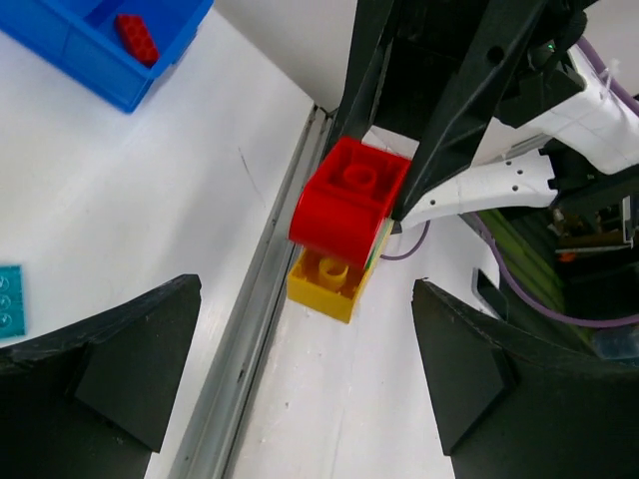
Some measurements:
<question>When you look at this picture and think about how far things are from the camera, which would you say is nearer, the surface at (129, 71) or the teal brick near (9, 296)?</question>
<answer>the teal brick near (9, 296)</answer>
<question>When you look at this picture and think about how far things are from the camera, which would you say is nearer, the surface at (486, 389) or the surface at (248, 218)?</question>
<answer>the surface at (486, 389)</answer>
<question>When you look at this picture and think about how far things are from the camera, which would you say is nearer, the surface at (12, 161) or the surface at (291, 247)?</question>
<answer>the surface at (12, 161)</answer>
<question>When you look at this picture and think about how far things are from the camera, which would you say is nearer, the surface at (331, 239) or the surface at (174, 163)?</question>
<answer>the surface at (331, 239)</answer>
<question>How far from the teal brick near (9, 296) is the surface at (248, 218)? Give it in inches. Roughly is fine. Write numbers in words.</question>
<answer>eleven inches</answer>
